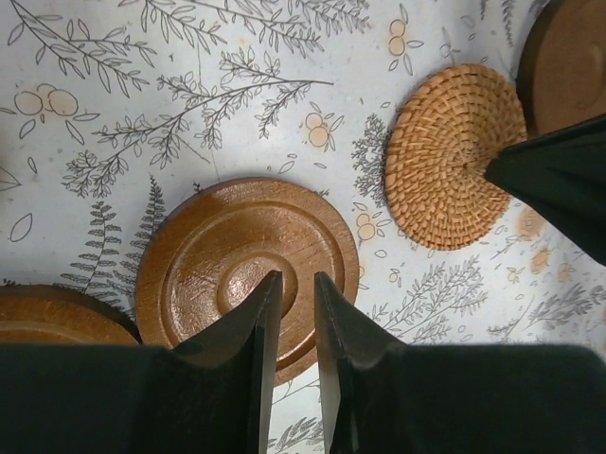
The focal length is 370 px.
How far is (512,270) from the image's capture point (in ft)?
0.88

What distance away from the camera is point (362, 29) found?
17.2 cm

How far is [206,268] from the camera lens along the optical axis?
16.2 centimetres

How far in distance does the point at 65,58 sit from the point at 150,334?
0.11m

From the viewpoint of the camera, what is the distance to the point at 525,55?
21.5 cm

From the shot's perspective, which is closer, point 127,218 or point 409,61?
point 127,218

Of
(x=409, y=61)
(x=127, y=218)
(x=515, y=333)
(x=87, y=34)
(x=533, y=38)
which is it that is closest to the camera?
(x=87, y=34)

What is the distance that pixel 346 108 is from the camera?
0.18 meters

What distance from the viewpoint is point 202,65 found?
14.9 centimetres

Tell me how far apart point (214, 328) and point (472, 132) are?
0.609ft

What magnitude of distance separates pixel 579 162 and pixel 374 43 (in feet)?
0.36

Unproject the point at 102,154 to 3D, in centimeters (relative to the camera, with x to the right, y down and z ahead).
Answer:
(-7.9, -3.0, 14.3)

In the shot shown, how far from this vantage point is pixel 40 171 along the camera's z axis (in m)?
0.14

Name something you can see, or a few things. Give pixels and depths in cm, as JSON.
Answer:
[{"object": "wooden coaster", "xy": [246, 265], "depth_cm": 17.1}]

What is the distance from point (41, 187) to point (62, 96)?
1.38 inches

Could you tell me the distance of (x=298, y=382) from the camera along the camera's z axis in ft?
0.70

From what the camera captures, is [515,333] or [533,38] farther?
[515,333]

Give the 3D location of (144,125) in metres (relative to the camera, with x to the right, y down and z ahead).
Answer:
(-0.064, -0.043, 0.146)
